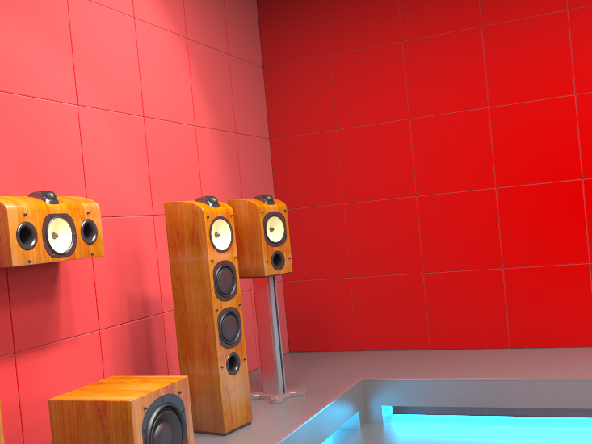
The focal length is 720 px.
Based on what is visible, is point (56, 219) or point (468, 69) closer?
point (56, 219)

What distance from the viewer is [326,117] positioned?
4.84 meters

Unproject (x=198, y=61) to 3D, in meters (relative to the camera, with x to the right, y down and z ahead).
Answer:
(-0.57, -0.93, 4.19)

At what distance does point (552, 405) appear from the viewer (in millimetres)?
3572

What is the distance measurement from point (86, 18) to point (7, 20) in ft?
1.64

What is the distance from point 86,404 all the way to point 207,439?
80 centimetres

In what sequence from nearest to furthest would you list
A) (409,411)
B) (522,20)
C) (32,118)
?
(32,118) → (409,411) → (522,20)

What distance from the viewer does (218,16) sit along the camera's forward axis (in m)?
4.47

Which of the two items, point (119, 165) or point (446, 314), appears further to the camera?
point (446, 314)

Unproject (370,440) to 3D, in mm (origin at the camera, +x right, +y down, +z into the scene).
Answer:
(381, 1121, 3651)

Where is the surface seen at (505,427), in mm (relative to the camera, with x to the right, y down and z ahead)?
(1079, 1056, 3656)

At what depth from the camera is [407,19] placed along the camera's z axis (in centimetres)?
461

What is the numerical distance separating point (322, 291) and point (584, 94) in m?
2.06

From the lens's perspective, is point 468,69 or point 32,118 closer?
point 32,118

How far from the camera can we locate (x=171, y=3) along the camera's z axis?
13.0 feet

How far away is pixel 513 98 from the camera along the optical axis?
14.3 feet

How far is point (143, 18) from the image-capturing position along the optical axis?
371 centimetres

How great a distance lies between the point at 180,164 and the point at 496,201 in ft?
6.38

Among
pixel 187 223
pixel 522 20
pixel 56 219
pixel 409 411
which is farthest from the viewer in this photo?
pixel 522 20

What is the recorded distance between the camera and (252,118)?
15.7 ft

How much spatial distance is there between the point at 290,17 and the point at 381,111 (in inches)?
36.6

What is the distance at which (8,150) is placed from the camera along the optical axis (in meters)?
2.78

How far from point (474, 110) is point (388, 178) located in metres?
0.69
